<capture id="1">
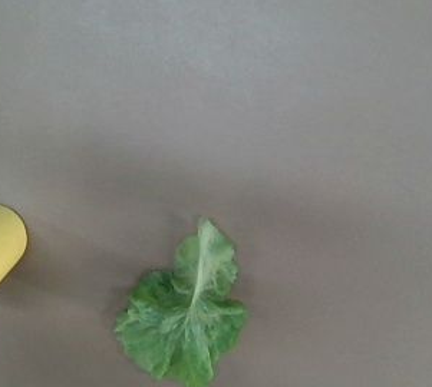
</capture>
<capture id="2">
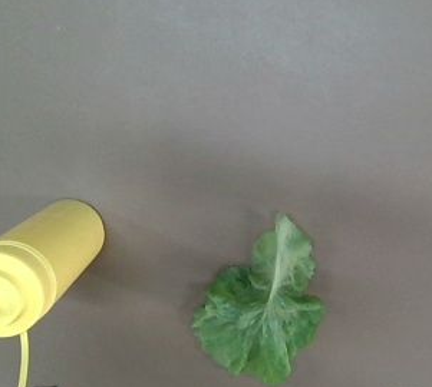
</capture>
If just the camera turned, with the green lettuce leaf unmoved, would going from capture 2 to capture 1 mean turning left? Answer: No.
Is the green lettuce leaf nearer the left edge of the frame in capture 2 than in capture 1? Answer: No.
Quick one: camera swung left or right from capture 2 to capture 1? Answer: Right.
